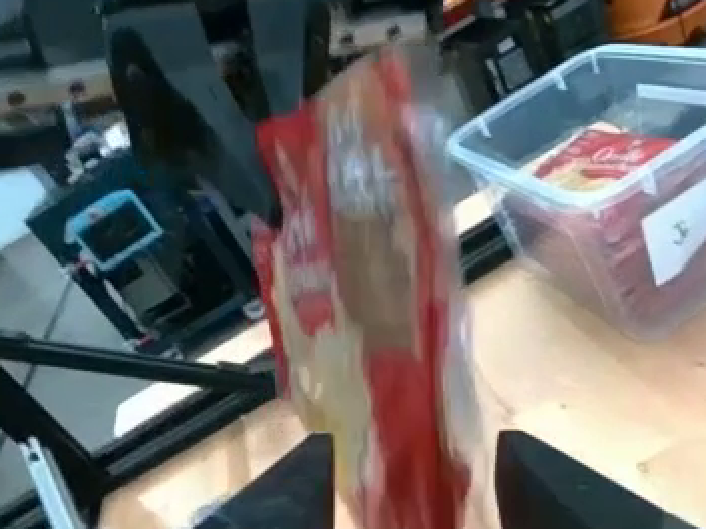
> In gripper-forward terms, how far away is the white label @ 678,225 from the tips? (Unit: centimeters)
About 35.4 cm.
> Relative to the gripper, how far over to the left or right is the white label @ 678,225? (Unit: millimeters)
218 mm to the right.
